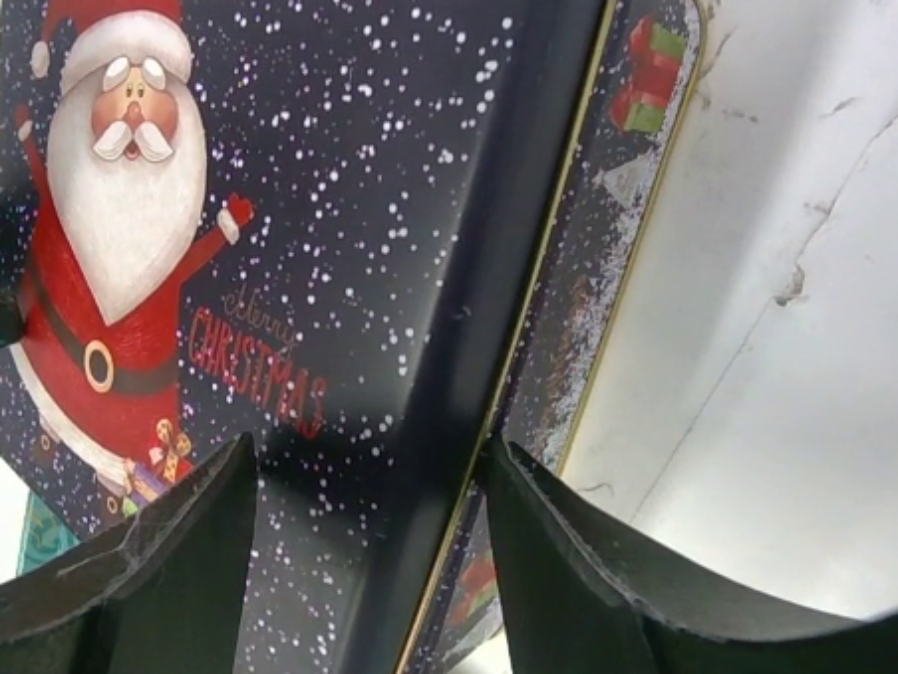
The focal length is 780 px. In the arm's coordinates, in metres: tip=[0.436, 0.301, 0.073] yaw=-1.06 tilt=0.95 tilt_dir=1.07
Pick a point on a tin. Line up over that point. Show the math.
Tin: pixel (330, 138)
Where the gripper would land: (367, 462)
Gap right in the image ≈ 0.001 m
Gap up in the image ≈ 0.059 m
Image right, in the arm's axes = (cos(yaw), sin(yaw)) = (cos(-1.06), sin(-1.06)) = (0.489, -0.872)
Image up, in the arm's axes = (-sin(yaw), cos(yaw)) = (0.872, 0.489)
Move = gap right × image right + gap up × image up = 0.001 × (0.489, -0.872) + 0.059 × (0.872, 0.489) = (0.052, 0.028) m
New position = tip + move = (0.436, 0.301) + (0.052, 0.028) = (0.488, 0.329) m
Distance to move = √(0.052² + 0.028²) = 0.059 m
Lined up before moving (within 0.02 m)? 0.059 ≥ 0.02, so no
